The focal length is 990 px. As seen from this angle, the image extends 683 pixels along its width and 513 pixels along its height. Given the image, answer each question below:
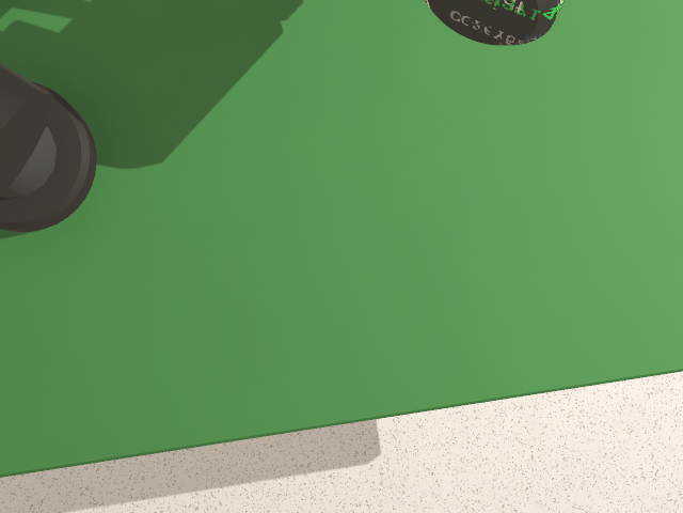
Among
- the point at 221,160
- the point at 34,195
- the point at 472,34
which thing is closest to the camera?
the point at 472,34

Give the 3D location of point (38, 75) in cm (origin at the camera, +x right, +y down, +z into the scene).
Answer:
(-18.4, -11.0, 59.9)

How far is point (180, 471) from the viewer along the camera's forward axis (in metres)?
1.387

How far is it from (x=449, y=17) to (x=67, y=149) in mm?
241

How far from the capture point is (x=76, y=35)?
601 millimetres

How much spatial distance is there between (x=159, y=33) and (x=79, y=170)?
104mm

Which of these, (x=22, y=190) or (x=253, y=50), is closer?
(x=22, y=190)

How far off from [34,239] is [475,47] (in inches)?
11.75

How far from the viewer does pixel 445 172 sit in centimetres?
62.2

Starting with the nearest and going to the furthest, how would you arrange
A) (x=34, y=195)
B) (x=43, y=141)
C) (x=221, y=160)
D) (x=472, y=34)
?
1. (x=472, y=34)
2. (x=43, y=141)
3. (x=34, y=195)
4. (x=221, y=160)

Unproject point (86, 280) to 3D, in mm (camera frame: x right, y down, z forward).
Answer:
(-155, 15, 599)

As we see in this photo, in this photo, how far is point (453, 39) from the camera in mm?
625

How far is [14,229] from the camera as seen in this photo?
565 mm

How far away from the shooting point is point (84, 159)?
0.568 metres

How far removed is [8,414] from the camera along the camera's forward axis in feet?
1.944

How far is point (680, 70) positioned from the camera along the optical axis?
63.9 cm

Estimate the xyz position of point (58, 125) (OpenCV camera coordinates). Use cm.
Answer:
(-16.2, -7.5, 56.5)

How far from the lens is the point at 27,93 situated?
411 mm

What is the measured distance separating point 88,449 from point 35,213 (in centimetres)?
14.7

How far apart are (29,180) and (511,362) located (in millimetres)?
311

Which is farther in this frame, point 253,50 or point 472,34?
point 253,50

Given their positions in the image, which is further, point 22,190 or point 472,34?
point 22,190

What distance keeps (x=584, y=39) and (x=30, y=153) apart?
36.0cm
